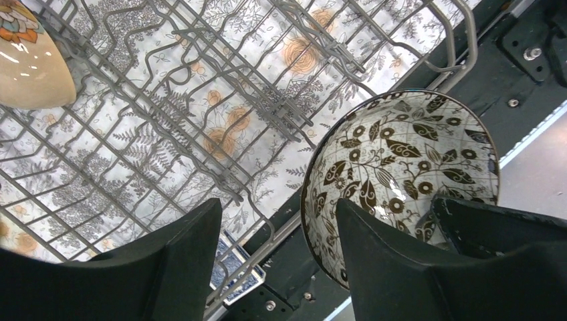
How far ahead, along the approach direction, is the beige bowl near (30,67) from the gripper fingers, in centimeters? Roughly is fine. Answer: 16 centimeters
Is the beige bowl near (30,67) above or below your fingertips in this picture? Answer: Above
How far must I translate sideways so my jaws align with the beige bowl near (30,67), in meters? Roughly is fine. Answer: Left by 0.24 meters
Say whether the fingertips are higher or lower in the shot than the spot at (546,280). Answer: Higher
